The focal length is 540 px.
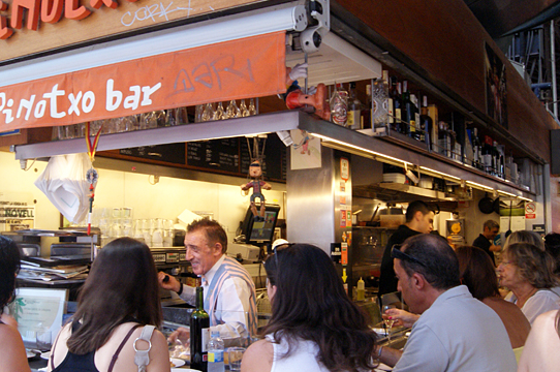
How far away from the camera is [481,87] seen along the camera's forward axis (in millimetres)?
5203

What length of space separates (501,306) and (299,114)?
1484mm

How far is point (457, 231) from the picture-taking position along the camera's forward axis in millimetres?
9441

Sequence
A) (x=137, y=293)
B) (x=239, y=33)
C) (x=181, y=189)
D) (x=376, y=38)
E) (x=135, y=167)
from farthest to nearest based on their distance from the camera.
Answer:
(x=181, y=189)
(x=135, y=167)
(x=376, y=38)
(x=239, y=33)
(x=137, y=293)

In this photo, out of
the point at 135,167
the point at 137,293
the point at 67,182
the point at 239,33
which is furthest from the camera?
the point at 135,167

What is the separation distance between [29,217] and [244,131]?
8.61 ft

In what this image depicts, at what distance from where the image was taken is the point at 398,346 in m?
3.46

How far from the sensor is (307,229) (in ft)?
14.9

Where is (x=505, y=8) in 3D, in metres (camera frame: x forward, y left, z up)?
(6.54, -2.70, 2.12)

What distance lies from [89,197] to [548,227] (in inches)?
326

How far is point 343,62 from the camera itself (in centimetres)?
293

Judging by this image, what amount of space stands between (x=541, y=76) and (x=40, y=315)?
440 inches

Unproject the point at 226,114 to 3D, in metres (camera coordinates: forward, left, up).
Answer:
(3.37, 0.33, 0.45)

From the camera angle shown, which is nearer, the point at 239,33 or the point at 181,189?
the point at 239,33

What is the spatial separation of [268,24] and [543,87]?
30.9ft

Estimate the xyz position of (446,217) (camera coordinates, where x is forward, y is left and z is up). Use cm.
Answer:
(1006, -310, -59)

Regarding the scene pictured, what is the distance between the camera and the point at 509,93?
21.6ft

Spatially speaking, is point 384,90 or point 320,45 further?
point 384,90

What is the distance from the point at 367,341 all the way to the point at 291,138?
4.56 feet

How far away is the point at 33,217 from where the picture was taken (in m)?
4.60

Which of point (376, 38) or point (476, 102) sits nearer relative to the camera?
point (376, 38)

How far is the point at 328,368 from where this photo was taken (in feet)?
5.66

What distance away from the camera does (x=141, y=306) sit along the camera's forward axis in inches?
77.1
